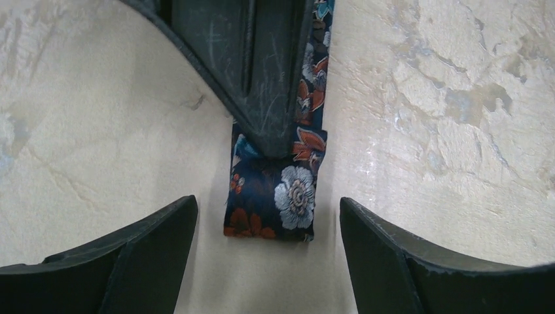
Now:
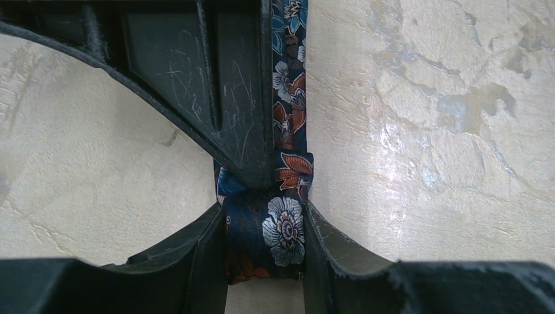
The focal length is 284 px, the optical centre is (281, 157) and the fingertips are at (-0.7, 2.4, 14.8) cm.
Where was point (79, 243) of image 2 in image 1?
[100, 195]
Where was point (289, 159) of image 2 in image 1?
[304, 134]
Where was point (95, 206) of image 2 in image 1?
[117, 160]
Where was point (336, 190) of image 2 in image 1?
[351, 165]
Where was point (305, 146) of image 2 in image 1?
[320, 124]
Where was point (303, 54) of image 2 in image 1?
[328, 39]
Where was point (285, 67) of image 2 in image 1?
[311, 48]
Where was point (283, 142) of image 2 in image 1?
[302, 117]
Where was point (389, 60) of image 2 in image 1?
[406, 52]
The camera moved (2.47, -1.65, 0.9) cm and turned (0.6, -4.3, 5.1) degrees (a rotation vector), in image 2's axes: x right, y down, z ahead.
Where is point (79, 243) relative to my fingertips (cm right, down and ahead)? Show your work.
Same point in image 1: (100, 195)
Lens distortion: small
Without the rotation = (100, 195) rotated by (-0.6, 4.3, -5.1) degrees = (132, 211)
Parallax in x = 132 − 79 = 53 px
Pixels from centre = 132 − 281 = -149 px
Depth = (focal length × move right − pixels from centre × move ahead) / parallax = (284 × 2.47 − (-149) × 0.9) / 53 = (701.48 − (-134.1)) / 53 = 835.58 / 53 = 15.8 cm
Right of the camera ≈ -11.4 cm
Down from the camera ≈ 4.8 cm
From the fingertips = (right, down, depth) − fingertips = (-11.4, 4.8, 15.8) − (-0.7, 2.4, 14.8) = (-10.7, 2.4, 1.0) cm
Would closing now pinch that exact spot? no
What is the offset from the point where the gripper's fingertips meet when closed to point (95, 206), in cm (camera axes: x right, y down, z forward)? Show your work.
Same point in image 1: (117, 160)
Lens distortion: small
Without the rotation = (117, 160) rotated by (-0.6, 4.3, -5.1) degrees = (145, 176)
Parallax in x = 145 − 95 = 50 px
Pixels from centre = 145 − 281 = -136 px
Depth = (focal length × move right − pixels from centre × move ahead) / parallax = (284 × 2.47 − (-136) × 0.9) / 50 = (701.48 − (-122.4)) / 50 = 823.88 / 50 = 16.5 cm
Right of the camera ≈ -11.0 cm
Down from the camera ≈ 2.9 cm
From the fingertips = (right, down, depth) − fingertips = (-11.0, 2.9, 16.5) − (-0.7, 2.4, 14.8) = (-10.3, 0.5, 1.7) cm
Would closing now pinch that exact spot? no
